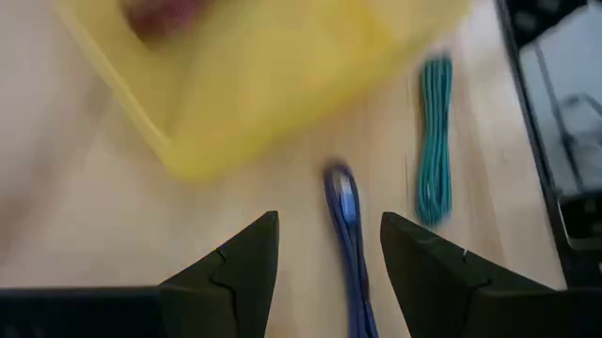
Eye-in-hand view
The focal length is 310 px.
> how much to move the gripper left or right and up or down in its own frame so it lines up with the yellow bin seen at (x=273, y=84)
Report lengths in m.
left 0.033, up 0.039
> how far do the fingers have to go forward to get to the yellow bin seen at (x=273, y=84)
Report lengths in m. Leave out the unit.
0.135
